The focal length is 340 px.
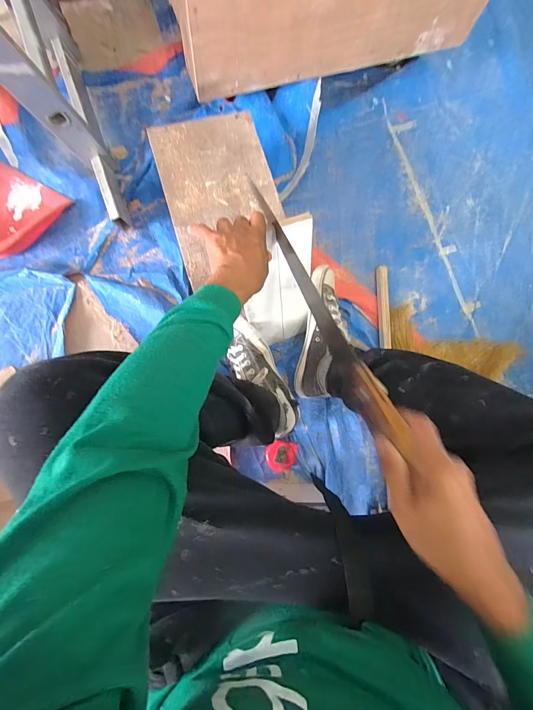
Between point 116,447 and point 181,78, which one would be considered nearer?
point 116,447

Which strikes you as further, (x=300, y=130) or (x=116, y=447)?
(x=300, y=130)

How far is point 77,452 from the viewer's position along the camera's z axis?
228 mm

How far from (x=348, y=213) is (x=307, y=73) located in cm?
30.5

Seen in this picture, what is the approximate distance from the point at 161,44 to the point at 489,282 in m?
1.030

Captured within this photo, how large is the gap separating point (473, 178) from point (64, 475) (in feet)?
3.648

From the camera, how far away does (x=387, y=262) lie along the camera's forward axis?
2.761 feet

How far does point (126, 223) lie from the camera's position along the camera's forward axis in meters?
0.746

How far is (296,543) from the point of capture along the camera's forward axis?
0.363m

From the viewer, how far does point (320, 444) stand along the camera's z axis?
75.4 cm

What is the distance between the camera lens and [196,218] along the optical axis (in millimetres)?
601

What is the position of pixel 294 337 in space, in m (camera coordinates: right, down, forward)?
(0.065, -0.041, 0.791)

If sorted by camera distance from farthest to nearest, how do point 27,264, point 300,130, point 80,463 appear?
point 300,130
point 27,264
point 80,463

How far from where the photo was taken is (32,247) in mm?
756

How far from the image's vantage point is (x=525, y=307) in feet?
2.834

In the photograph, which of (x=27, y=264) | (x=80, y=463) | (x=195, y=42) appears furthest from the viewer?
(x=27, y=264)

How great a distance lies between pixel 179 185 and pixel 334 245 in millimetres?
403

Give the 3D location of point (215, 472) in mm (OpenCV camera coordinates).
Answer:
(-56, 128, 369)

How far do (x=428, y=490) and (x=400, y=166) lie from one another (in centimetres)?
87.1

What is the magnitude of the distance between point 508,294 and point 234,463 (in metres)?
0.798

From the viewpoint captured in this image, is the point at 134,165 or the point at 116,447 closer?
the point at 116,447

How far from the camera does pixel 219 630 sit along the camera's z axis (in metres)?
0.358

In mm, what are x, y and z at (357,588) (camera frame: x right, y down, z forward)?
(99, 254, 370)
